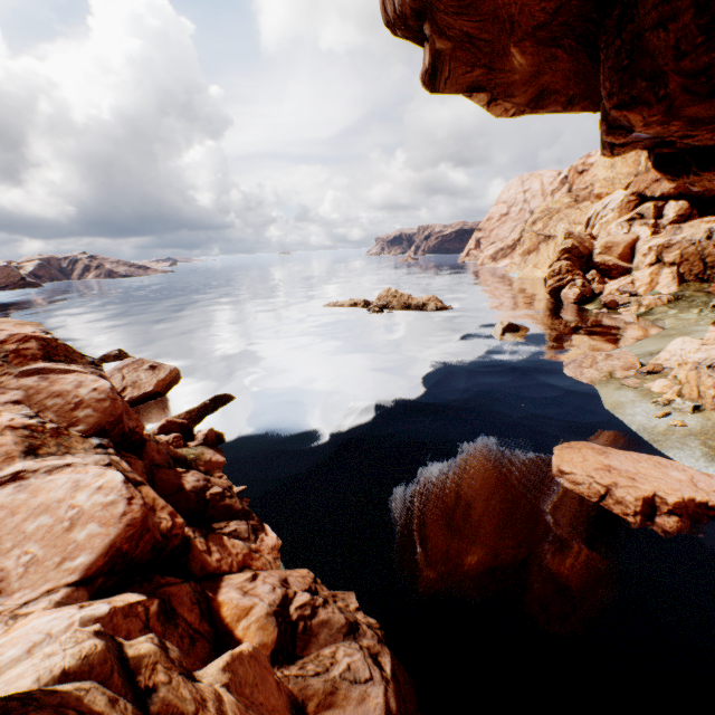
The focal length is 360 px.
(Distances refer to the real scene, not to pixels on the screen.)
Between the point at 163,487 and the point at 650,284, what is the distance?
4711 cm

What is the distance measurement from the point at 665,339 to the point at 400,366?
1963cm

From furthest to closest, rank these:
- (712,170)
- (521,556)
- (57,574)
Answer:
(712,170)
(521,556)
(57,574)

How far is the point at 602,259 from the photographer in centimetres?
4247

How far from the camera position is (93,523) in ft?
18.4

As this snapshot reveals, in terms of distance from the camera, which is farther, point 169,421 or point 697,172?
point 697,172

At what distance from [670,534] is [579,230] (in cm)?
7139

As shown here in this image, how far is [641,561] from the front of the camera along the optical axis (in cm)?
938

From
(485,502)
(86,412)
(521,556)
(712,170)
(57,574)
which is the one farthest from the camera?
(712,170)

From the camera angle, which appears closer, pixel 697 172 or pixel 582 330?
pixel 697 172

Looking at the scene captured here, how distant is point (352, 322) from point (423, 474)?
27.5 meters

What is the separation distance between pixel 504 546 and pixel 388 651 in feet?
15.2

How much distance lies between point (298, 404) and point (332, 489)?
7623 millimetres

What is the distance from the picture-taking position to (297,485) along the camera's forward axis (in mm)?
13078

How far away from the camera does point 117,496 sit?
5938 mm

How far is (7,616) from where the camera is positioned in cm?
446

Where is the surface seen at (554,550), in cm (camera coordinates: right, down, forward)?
(543, 531, 984)

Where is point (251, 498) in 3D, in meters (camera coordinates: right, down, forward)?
(-3.69, 4.94, 12.51)

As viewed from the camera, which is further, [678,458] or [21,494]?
[678,458]

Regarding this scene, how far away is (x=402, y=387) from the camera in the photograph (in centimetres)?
2125

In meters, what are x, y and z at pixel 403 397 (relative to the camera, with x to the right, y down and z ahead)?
(2.58, 2.20, 19.86)

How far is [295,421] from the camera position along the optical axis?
17.8 metres

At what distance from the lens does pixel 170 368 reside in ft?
70.7
